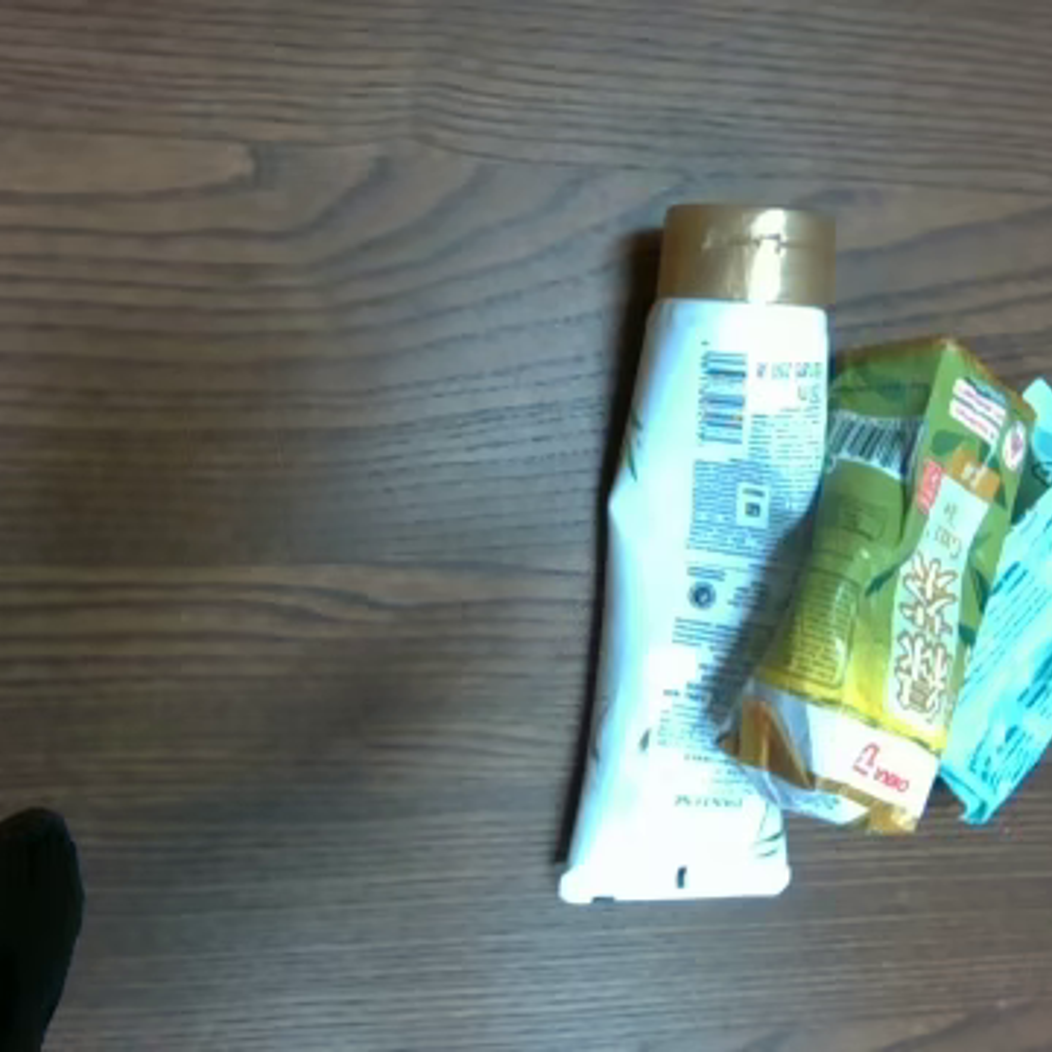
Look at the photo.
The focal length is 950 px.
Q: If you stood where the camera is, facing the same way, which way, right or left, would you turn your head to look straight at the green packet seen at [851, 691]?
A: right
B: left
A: A
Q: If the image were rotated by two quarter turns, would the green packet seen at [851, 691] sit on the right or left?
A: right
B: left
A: B
